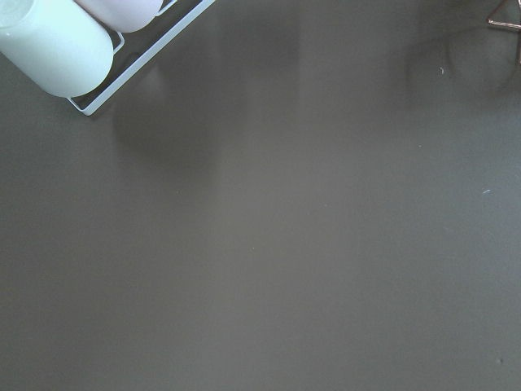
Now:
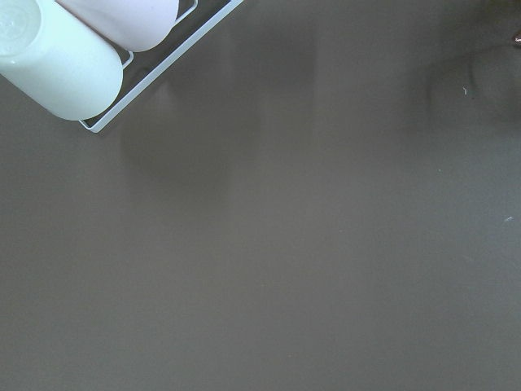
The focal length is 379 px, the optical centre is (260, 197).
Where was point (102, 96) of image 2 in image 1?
[93, 73]
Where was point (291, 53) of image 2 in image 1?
[276, 37]
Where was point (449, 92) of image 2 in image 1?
[427, 72]
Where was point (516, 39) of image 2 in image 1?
[489, 21]
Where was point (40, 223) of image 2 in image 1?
[34, 203]
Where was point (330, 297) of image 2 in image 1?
[316, 270]
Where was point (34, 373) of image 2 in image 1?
[29, 349]
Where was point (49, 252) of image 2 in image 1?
[43, 232]
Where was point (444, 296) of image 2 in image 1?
[427, 267]
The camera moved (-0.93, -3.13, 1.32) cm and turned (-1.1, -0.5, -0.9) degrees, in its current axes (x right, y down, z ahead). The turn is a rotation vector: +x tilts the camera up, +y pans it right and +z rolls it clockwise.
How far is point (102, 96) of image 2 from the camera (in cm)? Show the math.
Match in image 1: (93, 73)
Lens distortion: small
With the camera's turn undone = (93, 73) rotated by (1.1, 0.5, 0.9) degrees = (98, 63)
Parallax in y = 63 − 96 = -33 px
Pixels from centre = 63 − 197 = -134 px
Depth = (focal length × move down − pixels from centre × move ahead) ÷ parallax = (379 × (-3.13) − (-134) × 1.32) ÷ (-33) = (-1186.27 − (-176.88)) ÷ (-33) = -1009.39 ÷ (-33) = 30.6 cm
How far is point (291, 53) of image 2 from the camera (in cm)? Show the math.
Match in image 1: (276, 37)
Lens distortion: small
With the camera's turn undone = (276, 37) rotated by (1.1, 0.5, 0.9) degrees = (282, 29)
Parallax in y = 29 − 53 = -24 px
Pixels from centre = 29 − 197 = -168 px
Depth = (focal length × move down − pixels from centre × move ahead) ÷ parallax = (379 × (-3.13) − (-168) × 1.32) ÷ (-24) = (-1186.27 − (-221.76)) ÷ (-24) = -964.51 ÷ (-24) = 40.2 cm
